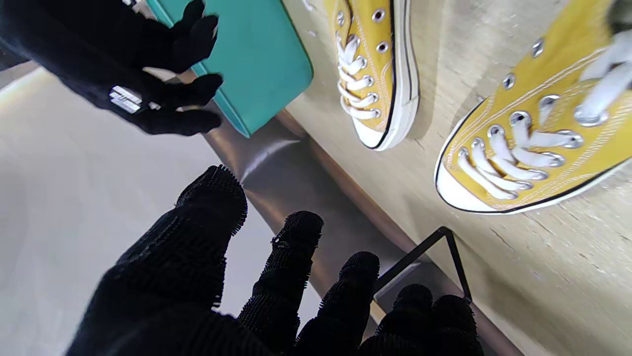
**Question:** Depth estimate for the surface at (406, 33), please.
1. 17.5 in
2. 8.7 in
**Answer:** 2. 8.7 in

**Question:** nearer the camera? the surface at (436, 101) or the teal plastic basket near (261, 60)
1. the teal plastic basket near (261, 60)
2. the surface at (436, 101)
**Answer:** 2. the surface at (436, 101)

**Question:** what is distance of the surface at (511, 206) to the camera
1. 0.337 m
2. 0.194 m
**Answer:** 2. 0.194 m

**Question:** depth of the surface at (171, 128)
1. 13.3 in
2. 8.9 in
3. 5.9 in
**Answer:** 2. 8.9 in

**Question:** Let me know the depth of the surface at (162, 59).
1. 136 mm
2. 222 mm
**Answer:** 2. 222 mm

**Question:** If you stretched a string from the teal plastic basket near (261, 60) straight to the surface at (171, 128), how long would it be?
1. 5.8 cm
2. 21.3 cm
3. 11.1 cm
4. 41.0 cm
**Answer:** 2. 21.3 cm

